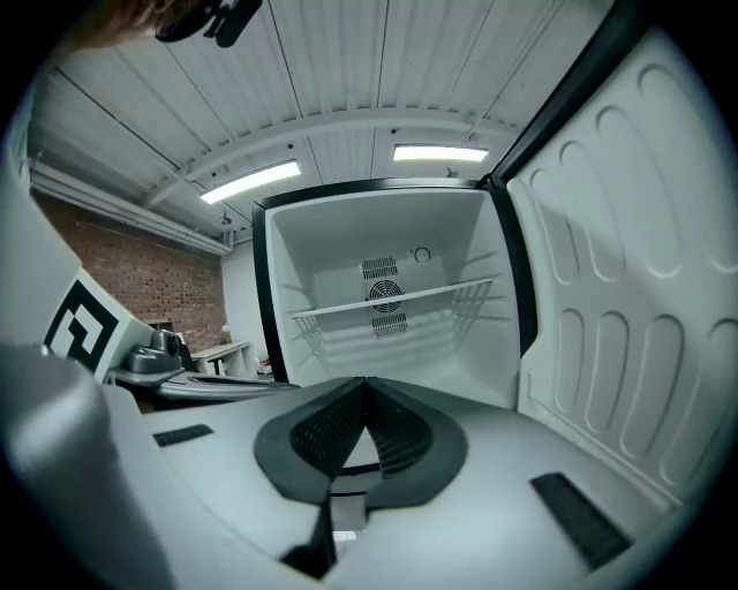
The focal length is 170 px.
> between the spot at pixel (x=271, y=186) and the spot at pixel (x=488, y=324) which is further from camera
The spot at pixel (x=271, y=186)
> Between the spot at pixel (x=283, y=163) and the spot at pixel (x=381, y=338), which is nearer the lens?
The spot at pixel (x=381, y=338)
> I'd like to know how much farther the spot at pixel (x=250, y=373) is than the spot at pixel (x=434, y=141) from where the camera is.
0.97 m
